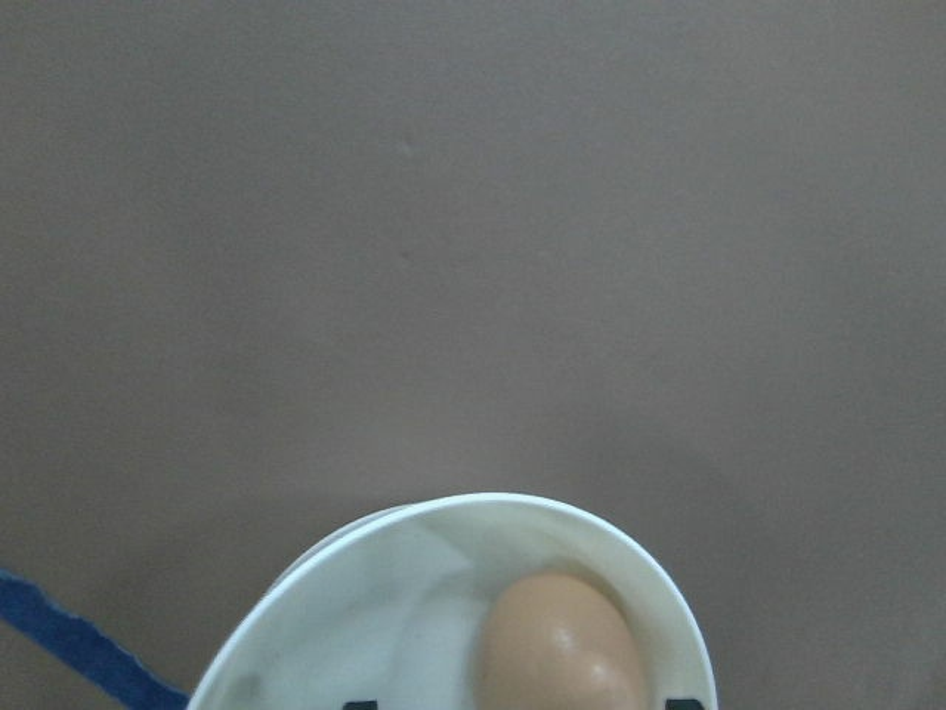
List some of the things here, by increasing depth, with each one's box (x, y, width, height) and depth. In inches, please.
1. blue tape strip: [0, 568, 188, 142], 6.3 in
2. brown egg: [476, 571, 170, 139], 6.4 in
3. white bowl: [188, 494, 529, 216], 7.1 in

